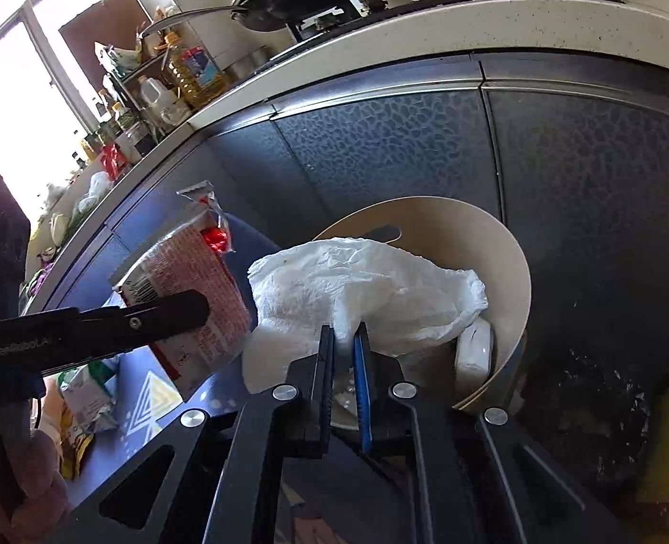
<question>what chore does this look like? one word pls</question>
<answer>Cleanup</answer>
<question>Is it the case that the white tissue at (365,286) is closer to the camera than the surface at (339,217)?</question>
<answer>yes</answer>
<question>Depth estimate for the surface at (432,459), please.</question>
<answer>5.0 cm</answer>
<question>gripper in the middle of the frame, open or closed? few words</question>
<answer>Mostly closed, jaws close together</answer>
<question>How far apart are the surface at (432,459) and the white tissue at (365,286) in real space, point to point?</question>
<answer>7.3 cm</answer>
<question>Where along the depth axis is the bin at (514,281), counting from the camera?</question>
<answer>18.4 cm</answer>
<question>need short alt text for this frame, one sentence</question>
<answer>A gripper holds a crumpled white tissue over a round beige container in a kitchen, with another gripper holding a wrapper on the left.</answer>
